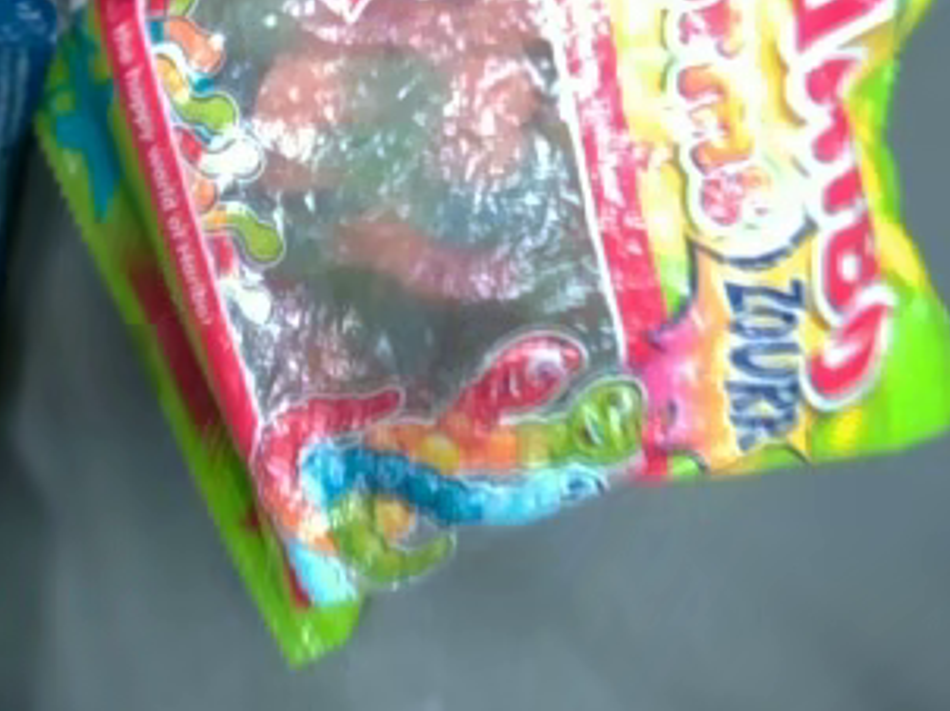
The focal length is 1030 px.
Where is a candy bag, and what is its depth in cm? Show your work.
Location: (501, 136)
Opposite edges: (173, 291), (881, 125)
Span in the image = √((881 - 173)² + (291 - 125)²) = 727 px
True span ≈ 13.0 cm
Distance = focal length · true span / span in the image = 1030 · 13.0 / 727 = 18.4 cm
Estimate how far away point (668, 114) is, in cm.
17.4
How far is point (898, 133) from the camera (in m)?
0.220
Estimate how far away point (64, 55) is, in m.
0.190
